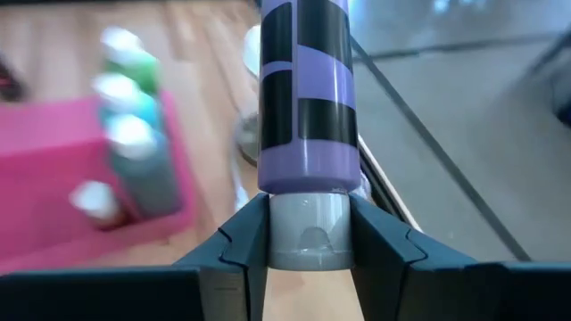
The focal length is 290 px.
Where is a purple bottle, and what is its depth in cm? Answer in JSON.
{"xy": [308, 160], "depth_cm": 8.1}
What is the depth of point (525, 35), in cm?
264.9
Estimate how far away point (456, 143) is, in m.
1.744
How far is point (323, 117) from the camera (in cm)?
8.5
